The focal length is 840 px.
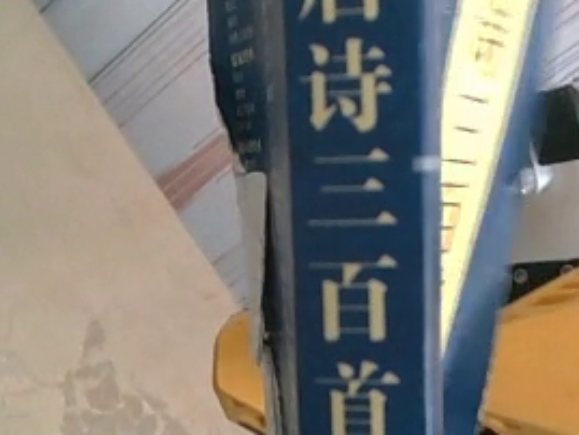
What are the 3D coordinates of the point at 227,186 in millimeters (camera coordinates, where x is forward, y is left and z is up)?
(731, 52, 26)

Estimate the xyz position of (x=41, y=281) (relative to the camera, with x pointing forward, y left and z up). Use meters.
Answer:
(0.519, 0.148, -0.039)

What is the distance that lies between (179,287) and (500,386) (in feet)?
1.545

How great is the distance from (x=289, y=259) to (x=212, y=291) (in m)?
0.604

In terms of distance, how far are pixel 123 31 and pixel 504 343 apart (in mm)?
626

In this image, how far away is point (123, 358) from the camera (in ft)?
1.749

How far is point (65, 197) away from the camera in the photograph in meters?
0.580

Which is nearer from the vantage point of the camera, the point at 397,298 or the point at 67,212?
the point at 397,298

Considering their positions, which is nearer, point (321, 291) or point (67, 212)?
point (321, 291)

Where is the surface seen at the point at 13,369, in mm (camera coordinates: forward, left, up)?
(463, 148, -83)

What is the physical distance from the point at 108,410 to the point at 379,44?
47.9cm

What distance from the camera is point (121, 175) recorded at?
25.39 inches

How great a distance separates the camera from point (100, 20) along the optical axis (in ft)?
2.442

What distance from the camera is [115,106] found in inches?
29.73

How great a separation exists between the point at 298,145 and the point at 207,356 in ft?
1.845

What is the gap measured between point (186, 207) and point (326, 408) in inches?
27.63

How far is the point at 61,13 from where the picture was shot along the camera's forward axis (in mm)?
757

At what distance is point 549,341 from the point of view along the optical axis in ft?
0.549

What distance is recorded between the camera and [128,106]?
0.751 meters

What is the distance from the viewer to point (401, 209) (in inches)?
2.02
